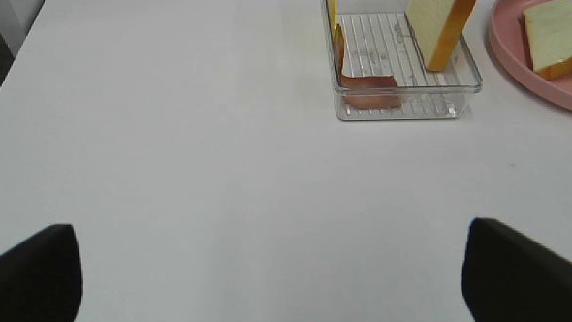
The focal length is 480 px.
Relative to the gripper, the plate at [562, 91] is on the right.
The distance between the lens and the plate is 457mm.
